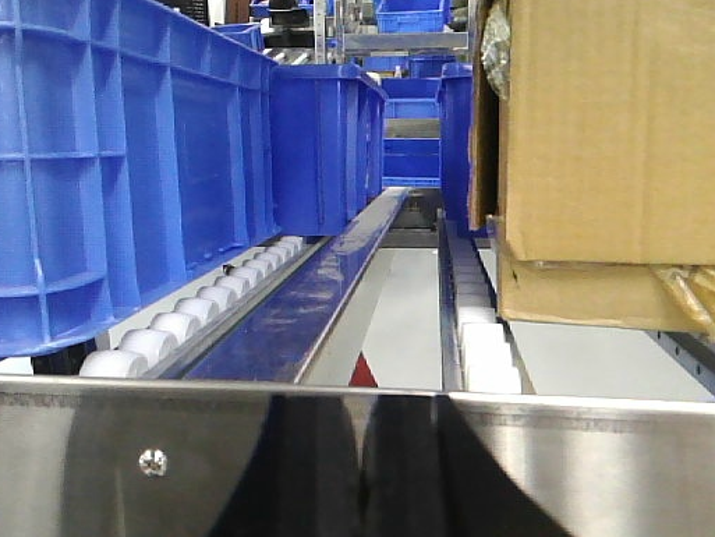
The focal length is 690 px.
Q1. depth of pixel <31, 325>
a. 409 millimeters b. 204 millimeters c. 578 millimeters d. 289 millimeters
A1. d. 289 millimeters

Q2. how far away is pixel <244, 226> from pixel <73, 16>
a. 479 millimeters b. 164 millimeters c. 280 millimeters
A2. c. 280 millimeters

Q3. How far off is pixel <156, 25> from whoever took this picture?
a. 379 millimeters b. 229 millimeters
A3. a. 379 millimeters

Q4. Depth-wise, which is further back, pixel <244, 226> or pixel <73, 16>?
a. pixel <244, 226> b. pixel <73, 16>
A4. a. pixel <244, 226>

